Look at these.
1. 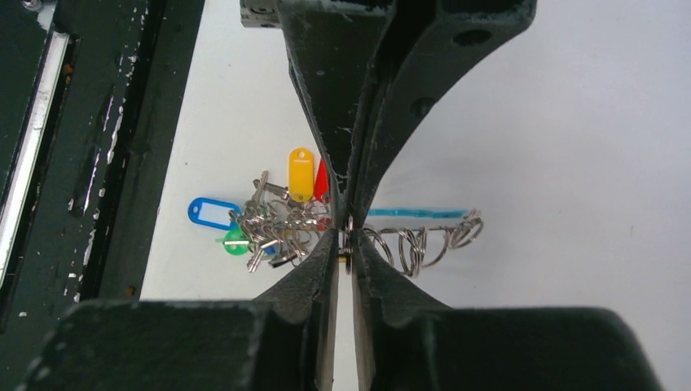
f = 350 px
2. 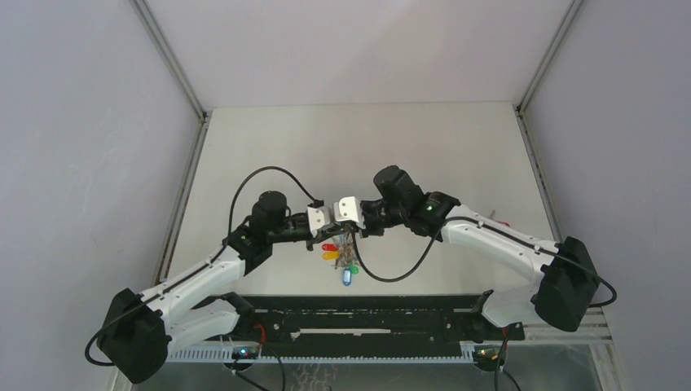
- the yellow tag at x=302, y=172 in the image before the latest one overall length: 5.1 centimeters
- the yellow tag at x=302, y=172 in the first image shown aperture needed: 2.4 centimeters
